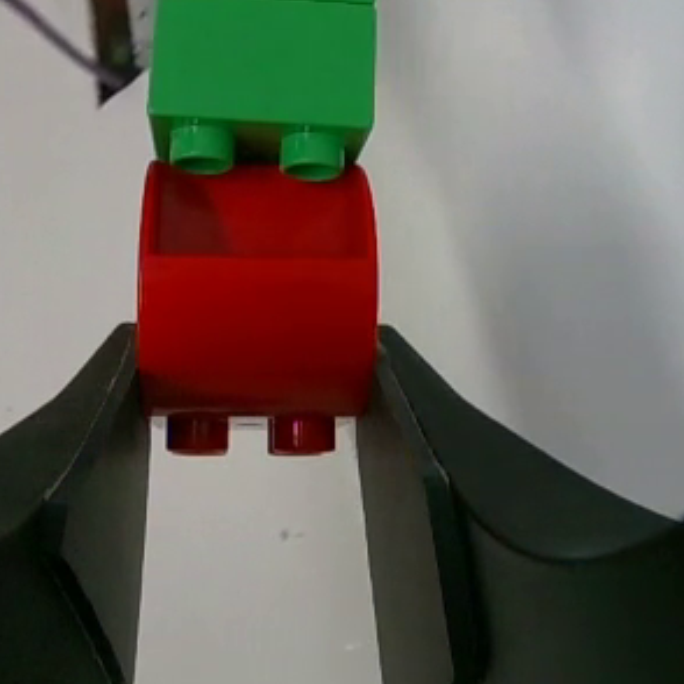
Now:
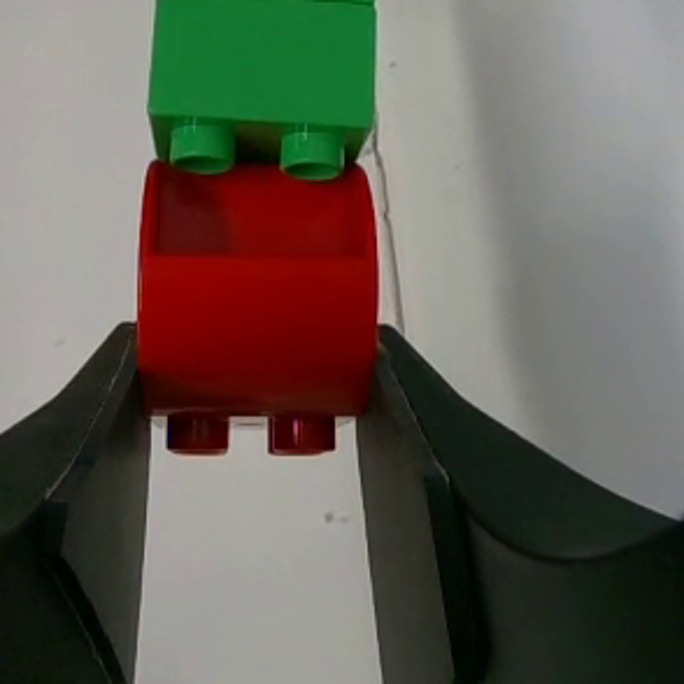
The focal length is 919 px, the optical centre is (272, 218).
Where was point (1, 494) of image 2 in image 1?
on the gripper
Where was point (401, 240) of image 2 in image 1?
hidden
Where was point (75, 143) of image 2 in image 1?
[10, 215]
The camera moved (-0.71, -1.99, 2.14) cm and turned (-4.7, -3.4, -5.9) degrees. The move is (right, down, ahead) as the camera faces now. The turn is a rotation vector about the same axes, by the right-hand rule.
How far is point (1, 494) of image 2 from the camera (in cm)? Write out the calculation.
In image 1: it moves with the camera, so can't triangulate
Estimated depth ~ 8.2 cm
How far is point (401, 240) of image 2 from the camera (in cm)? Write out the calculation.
In image 1: hidden, so can't triangulate
Estimated depth ~ 40.8 cm
